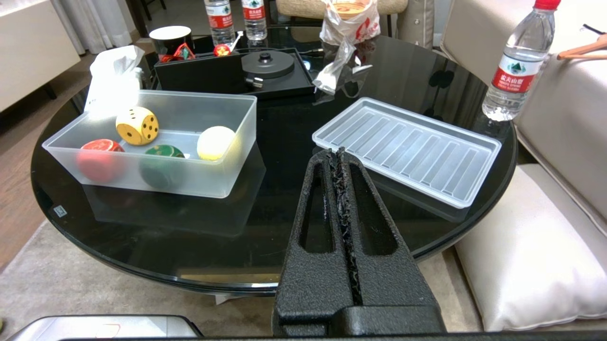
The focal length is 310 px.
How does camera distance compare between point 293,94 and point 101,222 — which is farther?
point 293,94

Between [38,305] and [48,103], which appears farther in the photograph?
[48,103]

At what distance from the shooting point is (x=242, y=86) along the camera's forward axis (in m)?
0.640

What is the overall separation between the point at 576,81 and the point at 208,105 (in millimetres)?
900

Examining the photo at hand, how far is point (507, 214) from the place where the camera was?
772 millimetres

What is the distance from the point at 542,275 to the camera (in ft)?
2.155

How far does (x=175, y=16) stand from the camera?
273.0 cm

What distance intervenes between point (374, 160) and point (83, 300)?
791 mm

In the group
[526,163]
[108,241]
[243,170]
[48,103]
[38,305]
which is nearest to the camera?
[108,241]

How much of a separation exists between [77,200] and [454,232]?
52.3 cm

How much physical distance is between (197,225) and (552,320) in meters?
0.744

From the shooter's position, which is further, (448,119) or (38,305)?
(38,305)

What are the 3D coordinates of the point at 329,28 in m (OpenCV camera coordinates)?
(0.070, -0.407, 0.867)

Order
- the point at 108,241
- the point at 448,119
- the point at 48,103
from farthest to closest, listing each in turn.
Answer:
the point at 48,103 > the point at 448,119 > the point at 108,241

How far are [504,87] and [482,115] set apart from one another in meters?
0.072

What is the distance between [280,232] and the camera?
1.285ft

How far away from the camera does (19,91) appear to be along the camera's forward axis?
1.328 m

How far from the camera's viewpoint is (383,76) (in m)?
0.727

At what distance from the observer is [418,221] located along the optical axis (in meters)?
0.403

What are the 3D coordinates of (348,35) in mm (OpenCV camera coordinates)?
(123, -381, 857)

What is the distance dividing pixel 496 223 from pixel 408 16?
118.1 centimetres

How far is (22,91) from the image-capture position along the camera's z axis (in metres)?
1.349

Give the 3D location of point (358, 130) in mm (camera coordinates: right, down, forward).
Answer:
(97, -73, 553)
